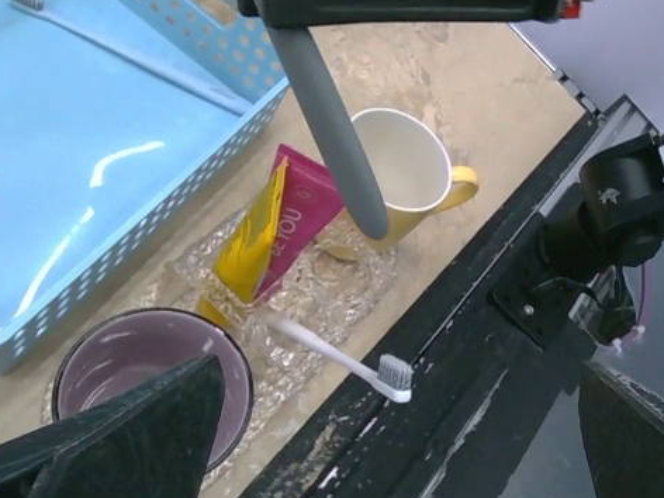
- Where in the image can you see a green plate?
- No green plate in this image.
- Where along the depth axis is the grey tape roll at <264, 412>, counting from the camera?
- Not in view.
